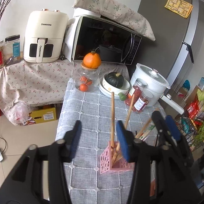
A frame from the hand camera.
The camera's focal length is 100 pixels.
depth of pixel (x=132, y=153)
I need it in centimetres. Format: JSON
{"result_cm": 7.2}
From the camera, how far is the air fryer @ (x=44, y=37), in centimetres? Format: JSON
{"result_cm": 32.3}
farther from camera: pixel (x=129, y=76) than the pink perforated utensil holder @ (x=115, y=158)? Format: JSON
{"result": true}
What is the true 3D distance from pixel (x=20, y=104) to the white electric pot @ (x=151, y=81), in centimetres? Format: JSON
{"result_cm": 70.4}
